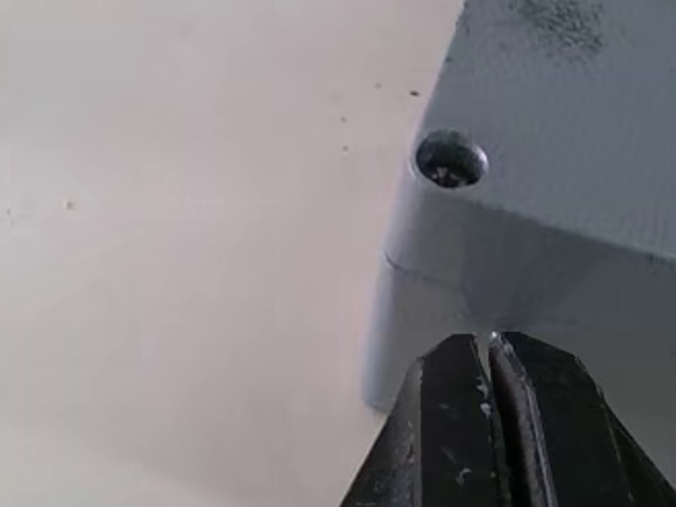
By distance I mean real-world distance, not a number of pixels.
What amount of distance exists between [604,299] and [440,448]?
31 mm

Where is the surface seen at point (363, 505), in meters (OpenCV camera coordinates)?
(0.002, 0.021, 0.068)

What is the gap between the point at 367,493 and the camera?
7.0 cm

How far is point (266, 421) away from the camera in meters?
0.131

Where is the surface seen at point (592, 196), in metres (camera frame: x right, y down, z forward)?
(0.028, -0.006, 0.086)

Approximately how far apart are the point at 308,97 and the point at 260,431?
0.076 m

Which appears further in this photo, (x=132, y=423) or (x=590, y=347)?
(x=132, y=423)

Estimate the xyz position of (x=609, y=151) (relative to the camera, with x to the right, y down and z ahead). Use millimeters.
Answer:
(31, -12, 90)

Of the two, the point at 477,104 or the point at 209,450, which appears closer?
the point at 477,104

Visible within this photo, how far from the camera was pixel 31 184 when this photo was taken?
0.156 meters

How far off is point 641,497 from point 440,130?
44 millimetres

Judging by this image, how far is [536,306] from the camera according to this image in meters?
0.094

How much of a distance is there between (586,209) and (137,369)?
81 mm

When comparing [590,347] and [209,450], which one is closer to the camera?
[590,347]

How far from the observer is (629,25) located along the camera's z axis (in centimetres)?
10.5

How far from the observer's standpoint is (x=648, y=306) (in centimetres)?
9.1

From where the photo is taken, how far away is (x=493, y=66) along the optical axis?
9.7cm

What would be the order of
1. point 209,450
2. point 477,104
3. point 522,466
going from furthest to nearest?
point 209,450 → point 477,104 → point 522,466

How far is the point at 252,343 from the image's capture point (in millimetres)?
139

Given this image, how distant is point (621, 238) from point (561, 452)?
0.027m

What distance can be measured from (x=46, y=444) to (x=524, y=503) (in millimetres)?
85

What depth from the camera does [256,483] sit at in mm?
125

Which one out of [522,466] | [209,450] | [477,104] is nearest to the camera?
[522,466]
